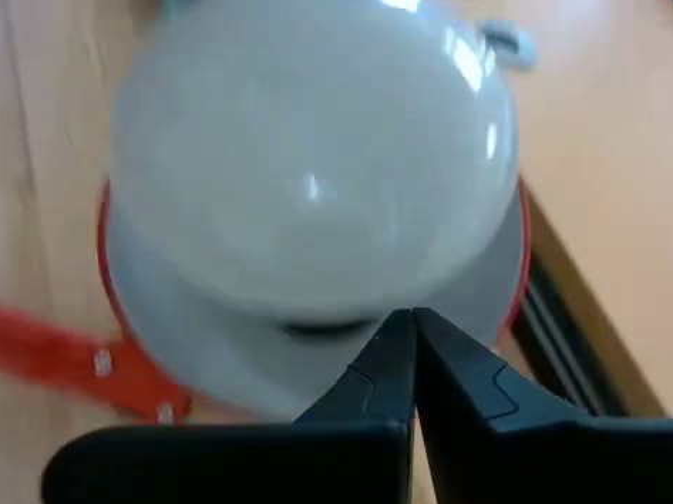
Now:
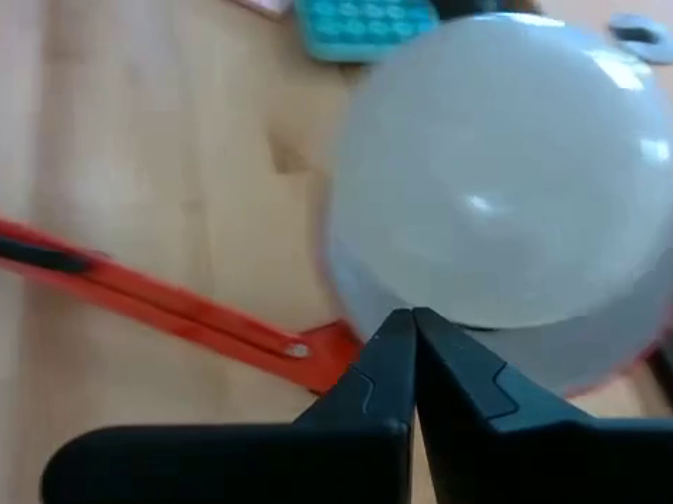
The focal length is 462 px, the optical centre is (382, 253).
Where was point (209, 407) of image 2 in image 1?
[38, 426]
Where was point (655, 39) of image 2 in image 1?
[513, 46]
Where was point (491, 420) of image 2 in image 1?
on the gripper
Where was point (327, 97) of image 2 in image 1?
hidden
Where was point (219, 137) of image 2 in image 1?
[53, 106]
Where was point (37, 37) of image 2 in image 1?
out of view
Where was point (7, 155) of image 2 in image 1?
out of view
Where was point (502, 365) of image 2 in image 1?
on the gripper
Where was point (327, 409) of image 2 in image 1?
on the gripper
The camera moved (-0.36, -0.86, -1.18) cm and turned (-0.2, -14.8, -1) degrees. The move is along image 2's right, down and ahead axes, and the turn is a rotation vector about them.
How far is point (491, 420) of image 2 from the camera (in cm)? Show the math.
In image 1: it moves with the camera, so can't triangulate
Estimated depth ~ 5.8 cm
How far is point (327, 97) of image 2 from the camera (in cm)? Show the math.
In image 1: hidden, so can't triangulate
Estimated depth ~ 34.5 cm
